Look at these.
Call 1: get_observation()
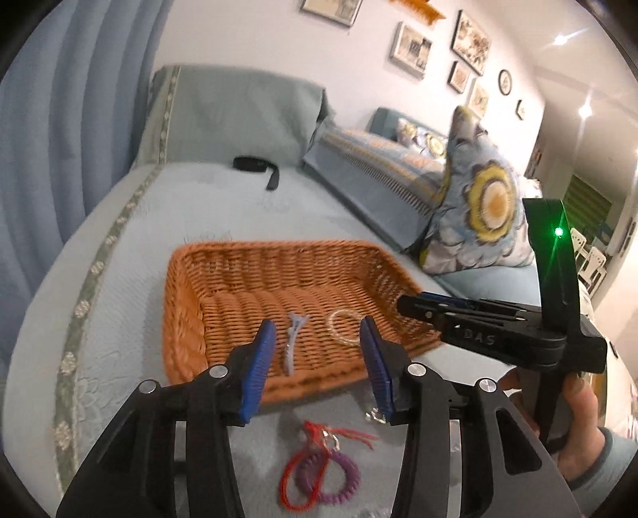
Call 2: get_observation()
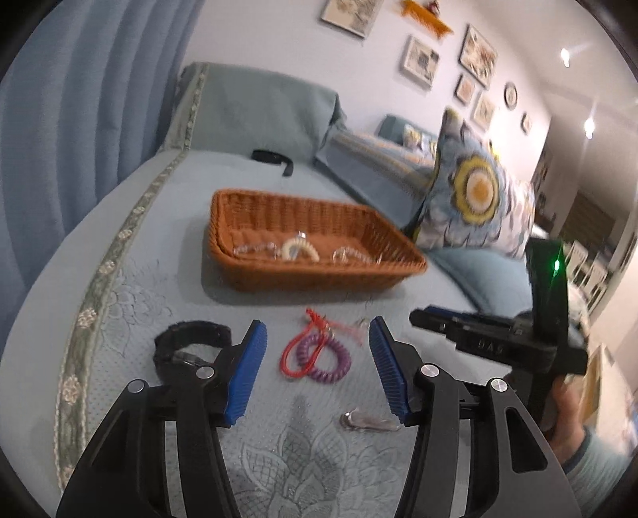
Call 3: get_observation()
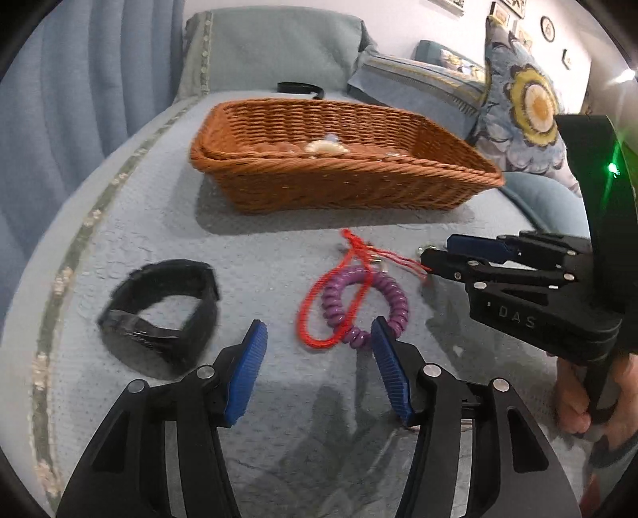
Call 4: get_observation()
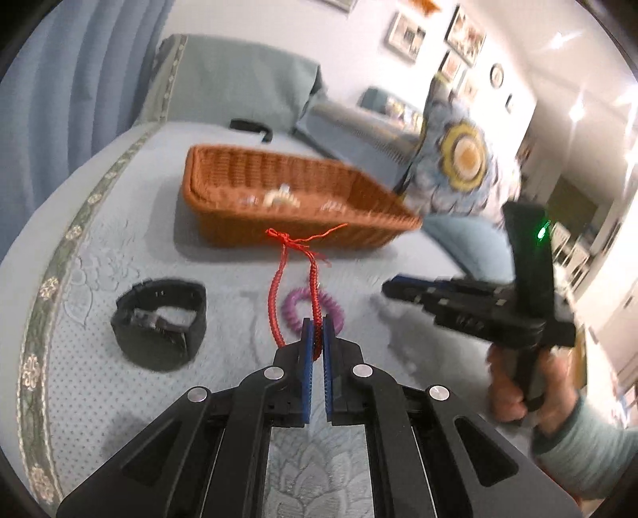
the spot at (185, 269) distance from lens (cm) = 19.4
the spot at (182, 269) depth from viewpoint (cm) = 19.3
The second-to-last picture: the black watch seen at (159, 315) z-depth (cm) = 12.3
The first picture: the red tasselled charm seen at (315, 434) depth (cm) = 17.2
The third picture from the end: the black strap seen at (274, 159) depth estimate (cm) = 99.5
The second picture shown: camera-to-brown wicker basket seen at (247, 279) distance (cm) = 24.8
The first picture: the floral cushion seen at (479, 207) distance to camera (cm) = 42.1
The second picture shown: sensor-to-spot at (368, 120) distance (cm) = 134.1
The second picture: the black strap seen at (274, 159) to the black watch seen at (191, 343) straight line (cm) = 96.4
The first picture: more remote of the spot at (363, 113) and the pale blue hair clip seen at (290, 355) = spot at (363, 113)
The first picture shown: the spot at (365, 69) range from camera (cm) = 105.7
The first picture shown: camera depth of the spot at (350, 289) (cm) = 35.3
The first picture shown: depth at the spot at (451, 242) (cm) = 46.7
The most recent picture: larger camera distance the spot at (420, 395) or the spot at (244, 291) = spot at (244, 291)
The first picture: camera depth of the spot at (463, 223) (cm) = 44.3
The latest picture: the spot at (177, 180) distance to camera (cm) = 31.7
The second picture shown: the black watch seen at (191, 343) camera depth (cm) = 19.2
